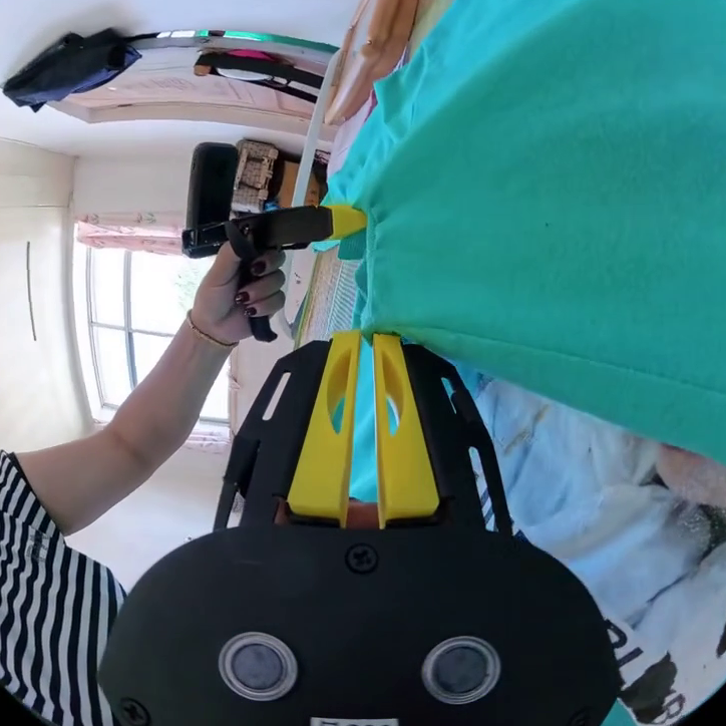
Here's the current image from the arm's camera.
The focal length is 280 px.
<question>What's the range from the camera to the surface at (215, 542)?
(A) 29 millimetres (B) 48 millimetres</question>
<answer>B</answer>
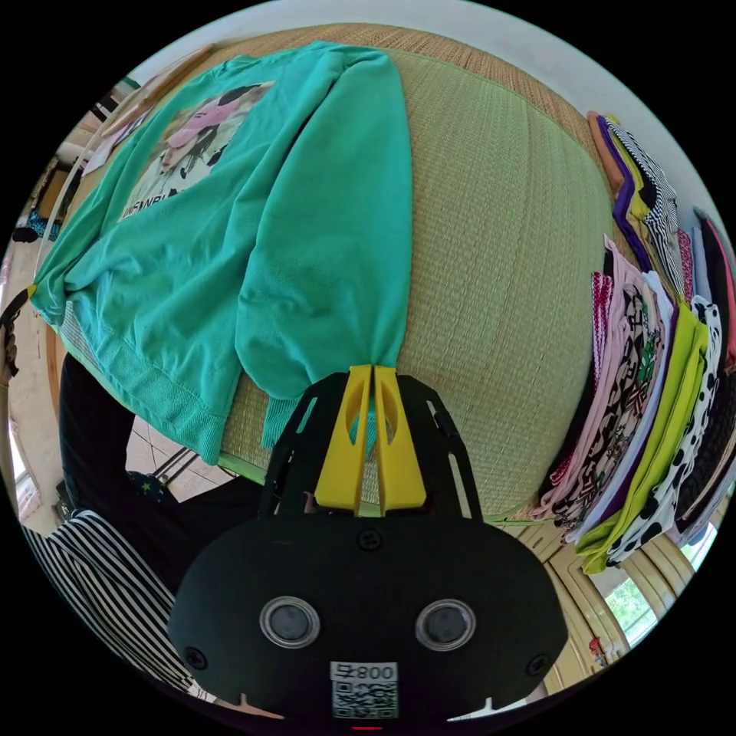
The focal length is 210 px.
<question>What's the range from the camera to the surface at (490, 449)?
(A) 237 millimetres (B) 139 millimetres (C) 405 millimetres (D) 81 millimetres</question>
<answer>A</answer>
